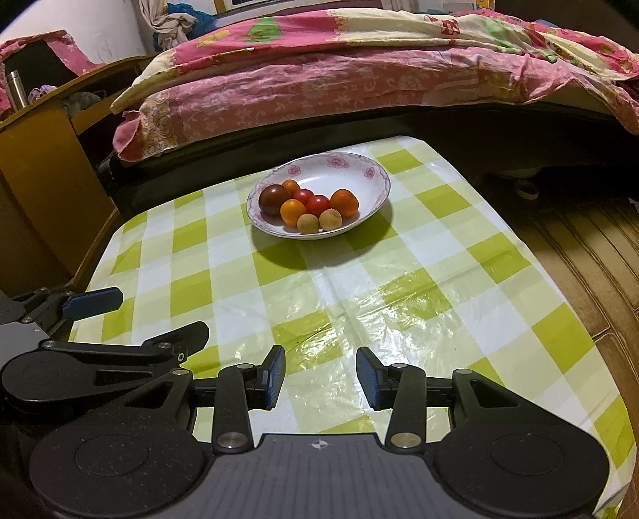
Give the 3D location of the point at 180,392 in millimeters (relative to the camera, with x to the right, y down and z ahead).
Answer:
(-41, 32, 75)

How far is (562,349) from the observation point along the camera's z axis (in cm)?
19.8

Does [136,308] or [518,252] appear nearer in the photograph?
[518,252]

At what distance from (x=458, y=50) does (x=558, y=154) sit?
1.256ft

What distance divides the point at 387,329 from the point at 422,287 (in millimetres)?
58

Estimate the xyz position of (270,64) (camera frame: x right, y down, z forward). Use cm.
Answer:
(-8.5, -36.0, 39.0)

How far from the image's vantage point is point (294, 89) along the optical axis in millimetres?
396

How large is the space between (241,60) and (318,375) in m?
0.49

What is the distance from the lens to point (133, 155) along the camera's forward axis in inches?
16.08

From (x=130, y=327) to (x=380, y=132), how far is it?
1.580 ft

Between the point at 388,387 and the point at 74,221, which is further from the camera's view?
the point at 74,221

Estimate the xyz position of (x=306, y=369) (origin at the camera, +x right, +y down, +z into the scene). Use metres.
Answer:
(-0.014, 0.075, 0.245)

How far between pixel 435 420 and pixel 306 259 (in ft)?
0.70

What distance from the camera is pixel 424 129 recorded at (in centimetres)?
45.9

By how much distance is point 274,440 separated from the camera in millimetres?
53

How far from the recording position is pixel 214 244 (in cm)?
37.2

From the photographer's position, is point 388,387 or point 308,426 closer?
point 388,387

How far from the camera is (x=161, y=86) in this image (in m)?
0.39

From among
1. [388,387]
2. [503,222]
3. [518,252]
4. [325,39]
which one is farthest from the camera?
[325,39]

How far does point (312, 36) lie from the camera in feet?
1.31

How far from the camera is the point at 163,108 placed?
38.8cm

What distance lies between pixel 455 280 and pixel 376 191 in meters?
0.15

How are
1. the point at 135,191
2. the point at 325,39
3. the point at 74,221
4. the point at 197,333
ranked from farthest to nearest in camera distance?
the point at 74,221, the point at 135,191, the point at 325,39, the point at 197,333
